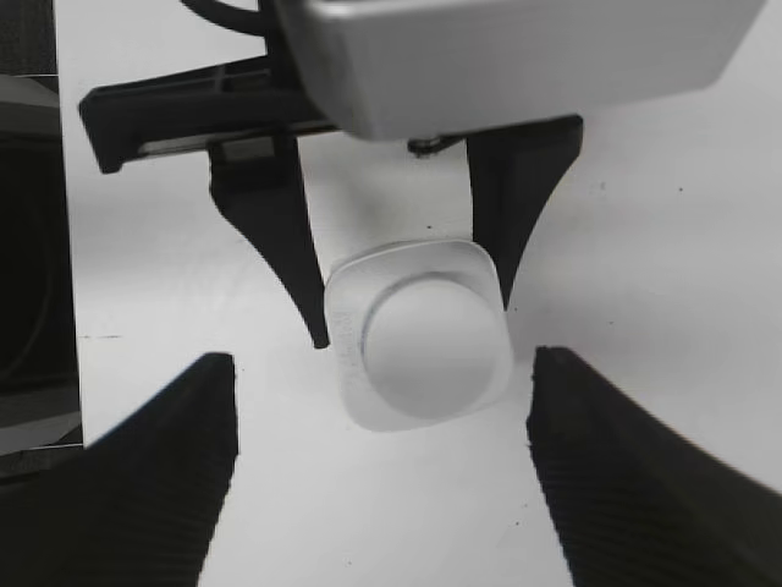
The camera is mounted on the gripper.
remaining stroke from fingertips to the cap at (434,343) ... 4.7 cm
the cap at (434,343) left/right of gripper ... right
